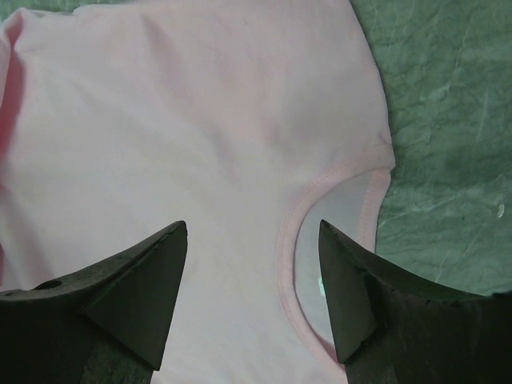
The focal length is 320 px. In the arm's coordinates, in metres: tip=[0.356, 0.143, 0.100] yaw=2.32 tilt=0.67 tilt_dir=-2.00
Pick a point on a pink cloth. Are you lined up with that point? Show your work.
Pink cloth: pixel (216, 115)
Where the gripper would land if it went straight down: (291, 185)
Offset right in the picture ≈ -0.057 m
Offset up in the picture ≈ 0.049 m
Picture right, in the arm's axes = (cos(yaw), sin(yaw)) = (cos(2.32), sin(2.32)) = (-0.681, 0.732)
Picture up, in the arm's axes = (-sin(yaw), cos(yaw)) = (-0.732, -0.681)
Move = offset right · picture right + offset up · picture up = -0.057 · (-0.681, 0.732) + 0.049 · (-0.732, -0.681) = (0.003, -0.075) m
Goal = tip + move = (0.356, 0.143) + (0.003, -0.075) = (0.359, 0.068) m
Distance to move = √(0.003² + (-0.075)²) = 0.075 m
Lined up (within 0.02 m)? 0.075 ≥ 0.02, so no
